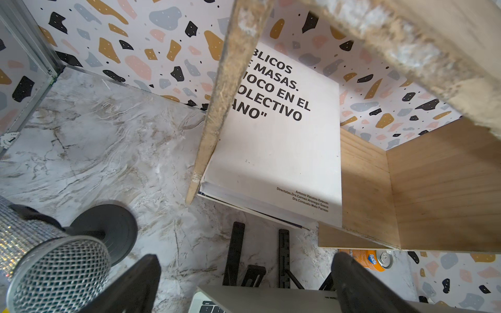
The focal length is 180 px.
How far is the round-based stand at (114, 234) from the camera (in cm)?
33.0
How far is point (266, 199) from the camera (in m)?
0.17
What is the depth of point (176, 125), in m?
0.47
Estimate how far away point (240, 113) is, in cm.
19.6
